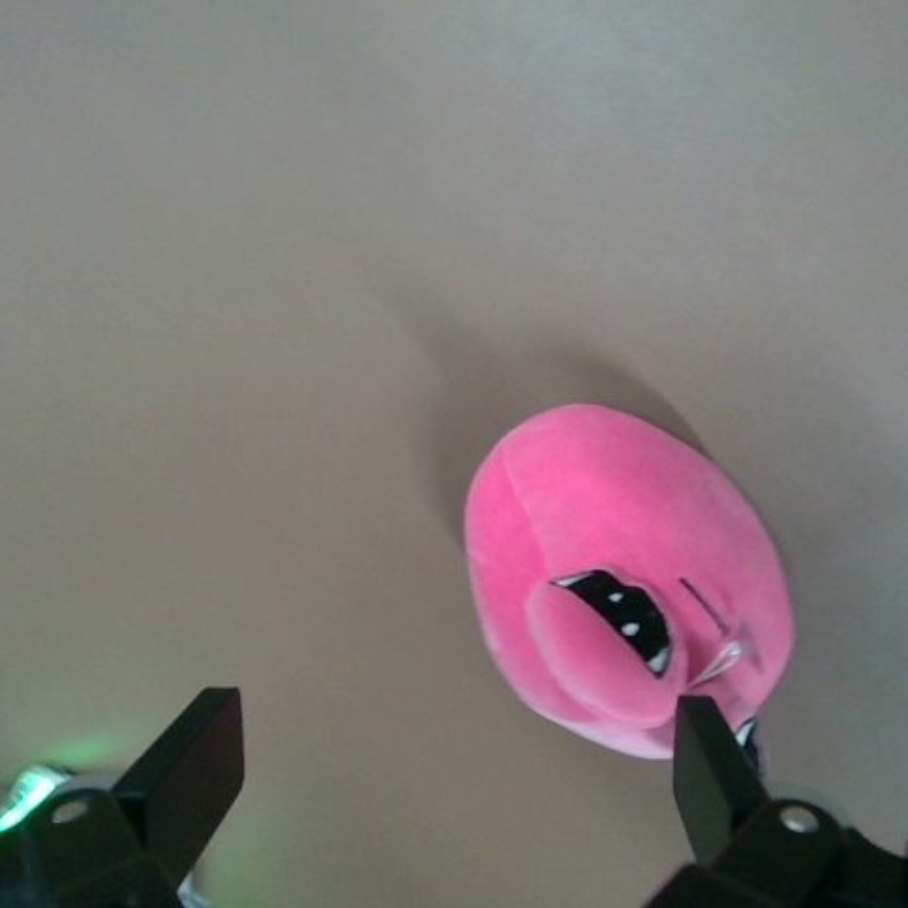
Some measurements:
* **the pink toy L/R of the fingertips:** right
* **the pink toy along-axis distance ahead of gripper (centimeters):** 14.3
